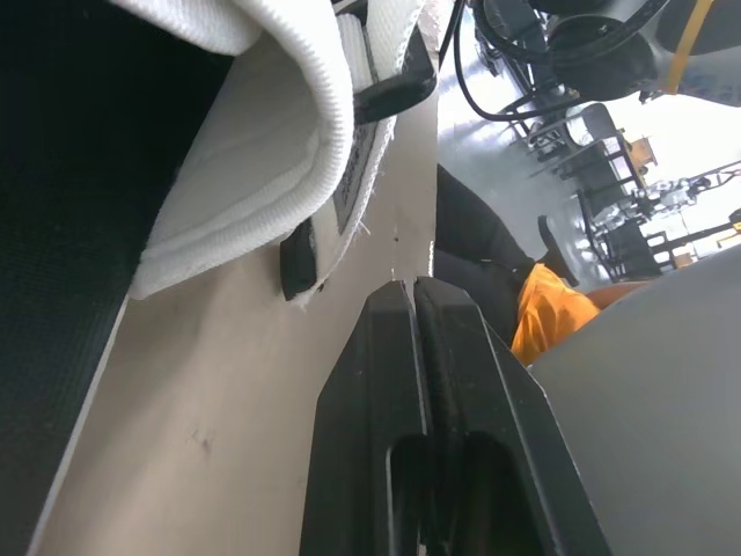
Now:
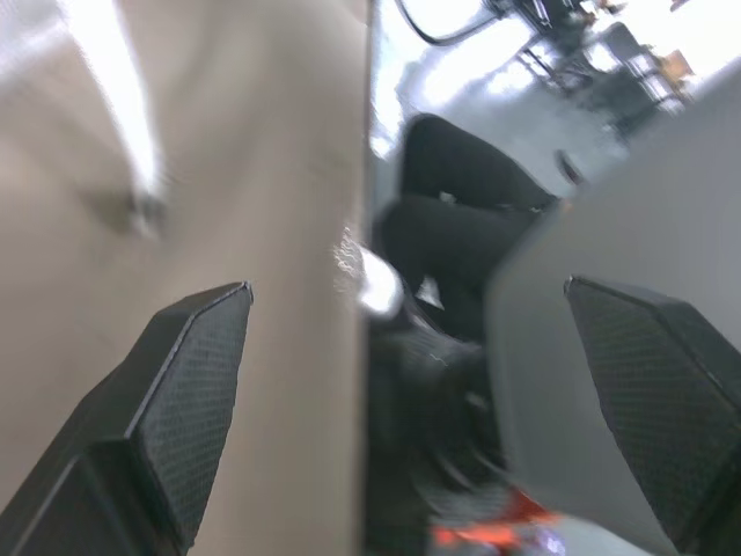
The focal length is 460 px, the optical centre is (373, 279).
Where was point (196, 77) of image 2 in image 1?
hidden
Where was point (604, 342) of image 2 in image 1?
on the gripper
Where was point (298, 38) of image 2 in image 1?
hidden
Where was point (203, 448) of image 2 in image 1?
on the gripper
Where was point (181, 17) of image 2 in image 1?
hidden
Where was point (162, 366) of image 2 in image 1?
on the gripper
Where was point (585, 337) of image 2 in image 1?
on the gripper
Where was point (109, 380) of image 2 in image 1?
on the gripper
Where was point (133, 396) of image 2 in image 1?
on the gripper
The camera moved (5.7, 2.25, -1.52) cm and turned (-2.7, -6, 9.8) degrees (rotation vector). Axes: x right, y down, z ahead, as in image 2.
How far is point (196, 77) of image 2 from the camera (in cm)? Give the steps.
Match in image 1: hidden, so can't triangulate
Depth by eye ≈ 18.0 cm
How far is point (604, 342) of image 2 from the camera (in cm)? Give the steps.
Match in image 1: it moves with the camera, so can't triangulate
Depth by eye ≈ 9.0 cm
